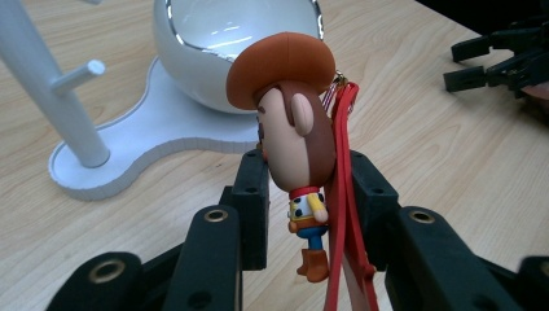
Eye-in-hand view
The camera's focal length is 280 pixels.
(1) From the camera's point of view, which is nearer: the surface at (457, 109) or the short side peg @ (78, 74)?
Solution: Should be the short side peg @ (78, 74).
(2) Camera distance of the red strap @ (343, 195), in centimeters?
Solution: It's 8.4 centimeters away.
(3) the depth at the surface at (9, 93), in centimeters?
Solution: Depth: 24.8 centimeters.
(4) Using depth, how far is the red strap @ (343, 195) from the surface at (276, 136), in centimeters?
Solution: My estimate is 2.8 centimeters.
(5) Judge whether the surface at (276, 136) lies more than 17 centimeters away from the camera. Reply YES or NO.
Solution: NO
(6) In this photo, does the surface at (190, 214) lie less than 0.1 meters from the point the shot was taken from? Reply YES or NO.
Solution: NO
